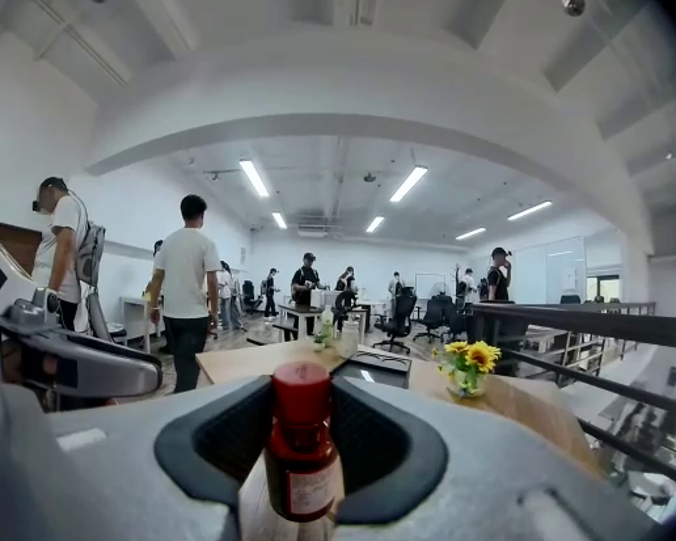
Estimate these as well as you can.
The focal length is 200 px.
The camera sees the spot at (x=189, y=222) at a depth of 1.24 m.
Out of the spot at (x=134, y=249) and the spot at (x=274, y=187), the one further from the camera is the spot at (x=274, y=187).
In camera coordinates, the spot at (x=151, y=132) has a depth of 0.99 m.
Between the spot at (x=451, y=119) and the spot at (x=330, y=202), the one closer to the camera is the spot at (x=451, y=119).
The depth of the spot at (x=481, y=346) is 0.55 m.
